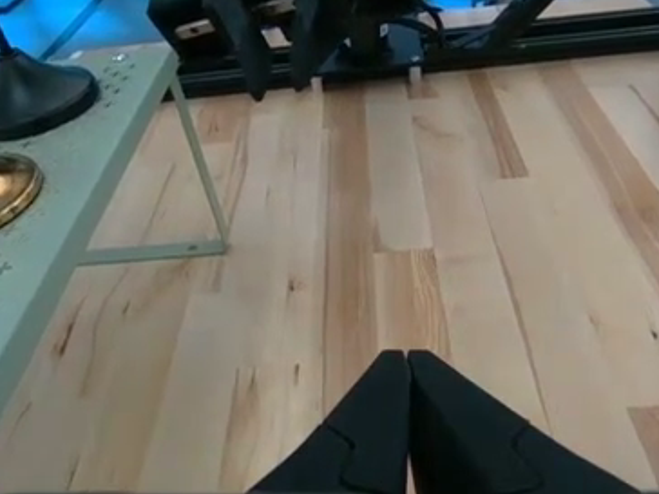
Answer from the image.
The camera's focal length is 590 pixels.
[request] Depth estimate for the point at x=201, y=415, please.
A. 48.8 cm B. 23.5 cm C. 33.9 cm
[reply] C
[request] What's the depth to the point at x=585, y=379?
A. 32.1 cm B. 47.0 cm C. 21.9 cm
[reply] A
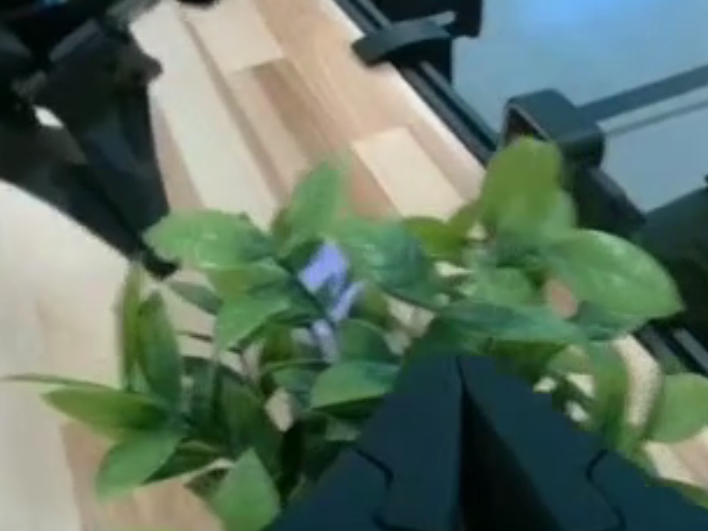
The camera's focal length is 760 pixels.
[request] Depth estimate for the point at x=662, y=145, please.
A. 724.3 cm B. 169.2 cm C. 81.8 cm D. 350.1 cm
[reply] B
[request] What's the depth to the point at x=627, y=64?
A. 192.5 cm B. 550.9 cm C. 388.1 cm D. 273.3 cm
[reply] A
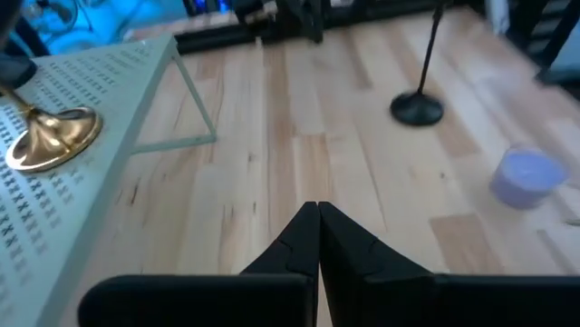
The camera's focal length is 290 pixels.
[request] Depth estimate for the point at x=96, y=100, please.
A. 16.8 cm B. 55.3 cm C. 25.0 cm D. 37.2 cm
[reply] C
[request] What's the depth to the point at x=158, y=94?
A. 53.9 cm B. 24.7 cm C. 118.0 cm D. 258.1 cm
[reply] A
